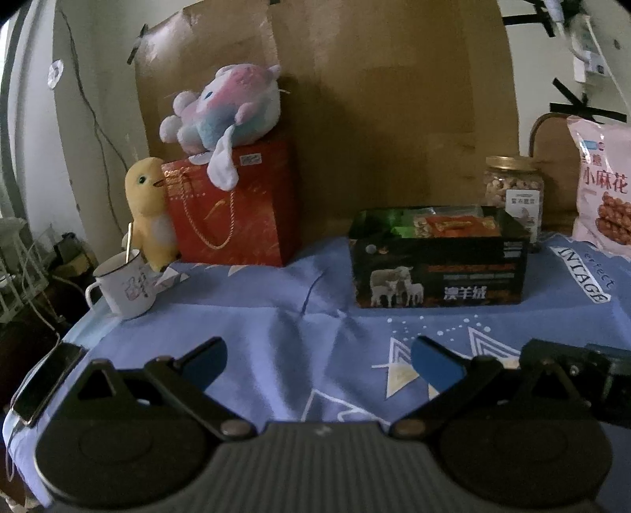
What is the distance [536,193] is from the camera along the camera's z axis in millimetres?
347

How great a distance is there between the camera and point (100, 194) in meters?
0.545

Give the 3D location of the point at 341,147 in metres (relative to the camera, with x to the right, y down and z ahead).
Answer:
(0.032, -0.212, 0.472)

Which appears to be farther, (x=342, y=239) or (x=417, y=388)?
(x=342, y=239)

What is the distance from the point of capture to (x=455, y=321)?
0.279m

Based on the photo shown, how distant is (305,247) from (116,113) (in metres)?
0.576

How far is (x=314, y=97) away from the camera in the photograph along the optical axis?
0.436 meters

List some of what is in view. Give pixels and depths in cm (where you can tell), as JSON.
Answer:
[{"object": "pink snack bag", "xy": [603, 186]}, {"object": "yellow plush duck", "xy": [150, 213], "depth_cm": 46.0}, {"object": "gold lid", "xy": [511, 163], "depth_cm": 34.8}, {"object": "red gift bag", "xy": [233, 209], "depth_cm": 41.3}, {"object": "spoon", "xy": [129, 244], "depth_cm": 40.6}, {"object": "black open-top box", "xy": [440, 272], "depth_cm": 29.0}]

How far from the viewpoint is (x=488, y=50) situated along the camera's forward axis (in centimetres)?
32.4

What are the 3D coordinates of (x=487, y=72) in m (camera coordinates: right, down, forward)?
(0.273, -0.330, 0.347)

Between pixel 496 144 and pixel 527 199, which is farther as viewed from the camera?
pixel 496 144

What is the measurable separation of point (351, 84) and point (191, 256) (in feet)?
1.331

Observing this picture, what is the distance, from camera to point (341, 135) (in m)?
0.461

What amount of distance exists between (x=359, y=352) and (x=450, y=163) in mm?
367

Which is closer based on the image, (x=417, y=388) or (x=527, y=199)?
(x=417, y=388)

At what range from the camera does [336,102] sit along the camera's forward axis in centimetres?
43.4

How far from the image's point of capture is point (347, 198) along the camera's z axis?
0.516m

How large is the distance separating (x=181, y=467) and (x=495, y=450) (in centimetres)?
6.5
